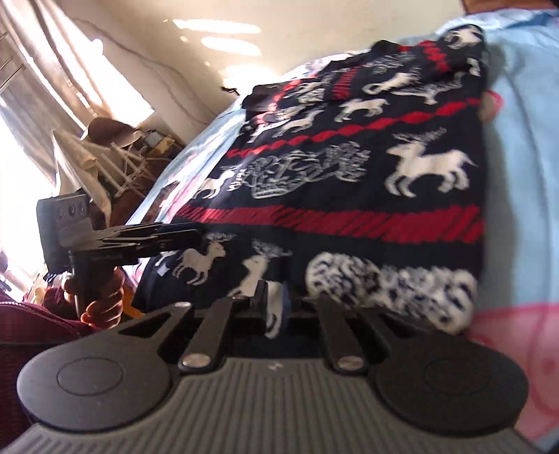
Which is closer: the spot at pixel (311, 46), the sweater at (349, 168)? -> the sweater at (349, 168)
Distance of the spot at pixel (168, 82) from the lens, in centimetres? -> approximately 72.2 centimetres
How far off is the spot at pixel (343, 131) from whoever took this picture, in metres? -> approximately 0.216 metres
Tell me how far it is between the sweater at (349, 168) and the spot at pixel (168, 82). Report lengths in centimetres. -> approximately 81.7 centimetres
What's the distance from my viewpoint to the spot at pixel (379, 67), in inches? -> approximately 10.1 inches
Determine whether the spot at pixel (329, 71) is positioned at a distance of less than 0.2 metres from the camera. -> no
